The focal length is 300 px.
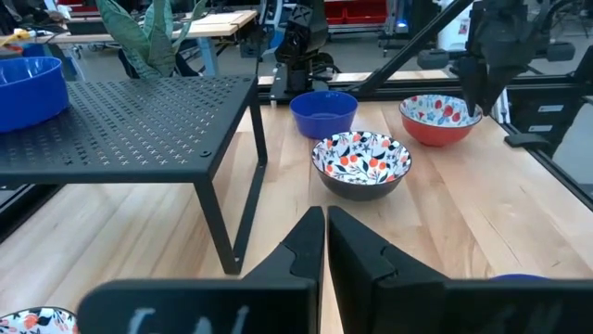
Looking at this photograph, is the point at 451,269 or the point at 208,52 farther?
the point at 208,52

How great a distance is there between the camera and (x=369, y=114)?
1.932 ft

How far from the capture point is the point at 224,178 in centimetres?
44.5

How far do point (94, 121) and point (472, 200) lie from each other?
1.465 feet

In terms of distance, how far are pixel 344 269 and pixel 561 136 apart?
799 millimetres

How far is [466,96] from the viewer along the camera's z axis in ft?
1.43

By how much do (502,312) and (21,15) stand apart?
10.077 ft

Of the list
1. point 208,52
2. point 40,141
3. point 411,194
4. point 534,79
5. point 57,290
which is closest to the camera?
point 40,141

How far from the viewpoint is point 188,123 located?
0.952ft

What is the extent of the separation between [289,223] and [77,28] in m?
2.34

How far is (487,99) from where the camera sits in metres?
0.43

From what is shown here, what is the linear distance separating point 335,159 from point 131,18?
0.38 metres

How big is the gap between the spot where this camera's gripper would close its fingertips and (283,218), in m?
0.27

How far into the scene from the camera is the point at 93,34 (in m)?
1.92

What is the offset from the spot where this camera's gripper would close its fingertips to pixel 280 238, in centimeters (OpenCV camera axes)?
(-3.1, 5.9, 23.6)

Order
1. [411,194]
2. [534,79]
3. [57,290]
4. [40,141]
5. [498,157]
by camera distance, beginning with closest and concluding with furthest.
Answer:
[40,141] < [57,290] < [411,194] < [498,157] < [534,79]

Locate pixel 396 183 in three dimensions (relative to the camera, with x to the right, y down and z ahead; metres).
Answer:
(0.114, 0.015, 0.350)

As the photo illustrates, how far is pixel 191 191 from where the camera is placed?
1.393 ft

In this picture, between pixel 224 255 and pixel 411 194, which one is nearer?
pixel 224 255

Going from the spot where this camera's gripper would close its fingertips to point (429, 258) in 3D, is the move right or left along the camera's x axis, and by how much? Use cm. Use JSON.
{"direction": "right", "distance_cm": 12.7}

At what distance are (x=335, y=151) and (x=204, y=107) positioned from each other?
0.19 meters

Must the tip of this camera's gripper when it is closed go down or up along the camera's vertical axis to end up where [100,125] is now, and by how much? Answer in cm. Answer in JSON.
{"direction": "up", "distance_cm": 6.4}

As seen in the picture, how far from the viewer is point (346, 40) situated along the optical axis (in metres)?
3.94

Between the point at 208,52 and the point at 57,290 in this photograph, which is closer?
the point at 57,290

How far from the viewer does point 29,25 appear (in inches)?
80.40

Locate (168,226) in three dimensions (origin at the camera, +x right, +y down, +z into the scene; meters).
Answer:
(-0.162, 0.070, 0.370)

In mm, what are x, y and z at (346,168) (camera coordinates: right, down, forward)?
(68, -3, 431)
